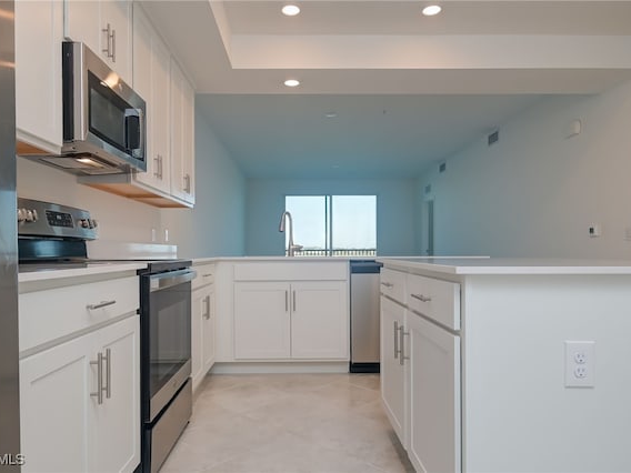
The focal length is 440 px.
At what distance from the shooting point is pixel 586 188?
385 cm

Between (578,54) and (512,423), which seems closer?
(512,423)

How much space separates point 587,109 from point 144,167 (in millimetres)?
3649

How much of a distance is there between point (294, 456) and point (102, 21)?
2.11 m

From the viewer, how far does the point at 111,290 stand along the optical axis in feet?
4.84

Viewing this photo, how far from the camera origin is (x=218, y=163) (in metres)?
5.75

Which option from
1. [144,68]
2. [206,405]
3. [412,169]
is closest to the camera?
[144,68]

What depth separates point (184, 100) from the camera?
304 centimetres

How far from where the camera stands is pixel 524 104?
4.65 meters

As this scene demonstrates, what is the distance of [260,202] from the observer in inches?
385

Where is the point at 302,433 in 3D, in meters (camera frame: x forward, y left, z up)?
(2.33, 0.07, -1.05)

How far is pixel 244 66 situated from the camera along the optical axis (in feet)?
9.68

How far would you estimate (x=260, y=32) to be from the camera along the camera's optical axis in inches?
116

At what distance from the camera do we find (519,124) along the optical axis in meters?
5.00

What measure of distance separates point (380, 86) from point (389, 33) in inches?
15.9

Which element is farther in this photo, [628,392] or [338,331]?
[338,331]

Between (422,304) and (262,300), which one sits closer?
(422,304)

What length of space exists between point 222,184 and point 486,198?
361cm

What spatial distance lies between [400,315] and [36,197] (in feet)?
5.34

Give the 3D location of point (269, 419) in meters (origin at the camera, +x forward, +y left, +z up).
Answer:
(2.54, 0.27, -1.06)

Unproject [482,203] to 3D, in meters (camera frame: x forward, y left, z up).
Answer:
(6.02, -2.27, 0.45)

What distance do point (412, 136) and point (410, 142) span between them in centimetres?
39

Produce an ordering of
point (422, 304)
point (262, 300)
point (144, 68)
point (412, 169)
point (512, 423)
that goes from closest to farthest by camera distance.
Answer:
point (512, 423), point (422, 304), point (144, 68), point (262, 300), point (412, 169)
